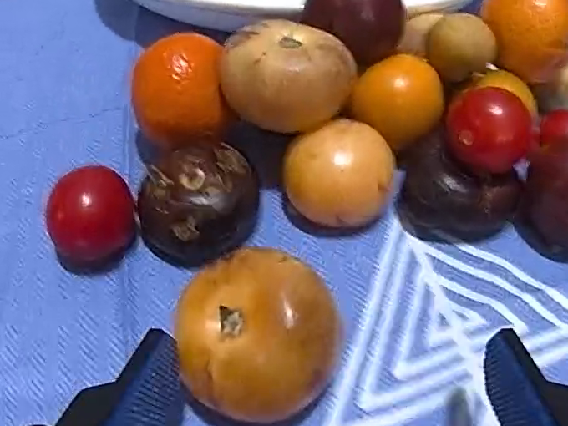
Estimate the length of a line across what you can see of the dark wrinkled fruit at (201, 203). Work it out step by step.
Actual size ~ 4.0 cm
Endpoints: (139, 213), (260, 194)
Apparent size = sqrt((260 - 139)**2 + (213 - 194)**2) = 122 px
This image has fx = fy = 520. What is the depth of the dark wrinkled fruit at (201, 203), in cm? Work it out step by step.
Distance from the camera = focal length * actual size / apparent size = 520 * 4.0 / 122 = 17.0 cm
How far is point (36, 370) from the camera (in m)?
0.134
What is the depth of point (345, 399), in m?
0.141
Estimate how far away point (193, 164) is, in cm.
16.5
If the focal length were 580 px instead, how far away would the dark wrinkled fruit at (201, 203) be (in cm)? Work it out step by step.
Distance from the camera = focal length * actual size / apparent size = 580 * 4.0 / 122 = 19.0 cm
